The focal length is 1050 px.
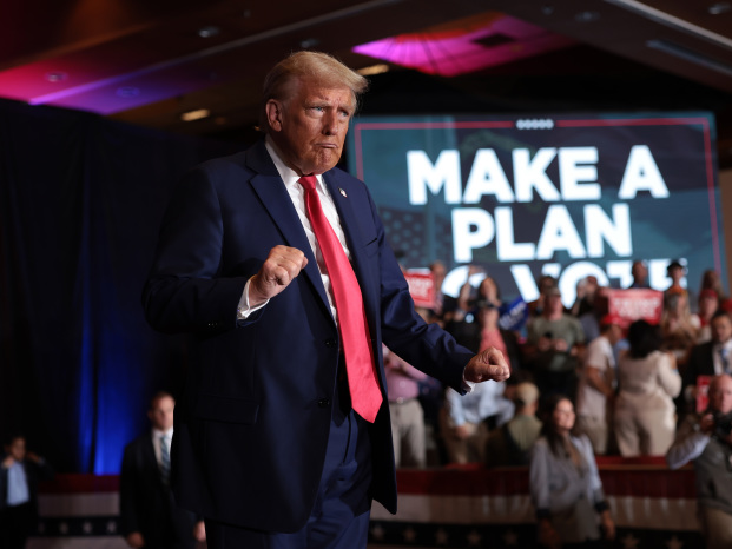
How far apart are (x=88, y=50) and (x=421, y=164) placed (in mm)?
3876

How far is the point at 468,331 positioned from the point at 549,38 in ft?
18.7

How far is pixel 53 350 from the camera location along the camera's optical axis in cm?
942

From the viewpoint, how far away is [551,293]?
8031 millimetres

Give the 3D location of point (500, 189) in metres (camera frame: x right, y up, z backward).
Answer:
(1.46, 0.93, -11.35)

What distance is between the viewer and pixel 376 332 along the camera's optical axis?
2100 millimetres

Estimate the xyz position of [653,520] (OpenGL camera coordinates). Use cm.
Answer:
(168, -143, -610)

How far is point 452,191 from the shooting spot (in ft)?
37.0

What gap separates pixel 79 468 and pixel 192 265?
8283 millimetres

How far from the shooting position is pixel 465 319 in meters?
7.92

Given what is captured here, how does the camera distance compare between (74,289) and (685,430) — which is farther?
(74,289)

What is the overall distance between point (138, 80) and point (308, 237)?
821cm

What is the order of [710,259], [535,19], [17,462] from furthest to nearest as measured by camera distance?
[710,259]
[535,19]
[17,462]

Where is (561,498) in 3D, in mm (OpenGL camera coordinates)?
(1107, -1270, -5923)

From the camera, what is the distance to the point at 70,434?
9579mm

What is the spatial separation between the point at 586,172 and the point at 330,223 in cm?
985

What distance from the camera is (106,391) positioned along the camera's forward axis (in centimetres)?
1003

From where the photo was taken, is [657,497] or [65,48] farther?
[65,48]

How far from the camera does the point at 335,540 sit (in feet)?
6.57

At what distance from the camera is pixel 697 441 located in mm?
5529

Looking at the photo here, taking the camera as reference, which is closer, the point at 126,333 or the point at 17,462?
the point at 17,462

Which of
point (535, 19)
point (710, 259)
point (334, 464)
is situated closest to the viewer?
point (334, 464)

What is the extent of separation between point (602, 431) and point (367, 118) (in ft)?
17.0
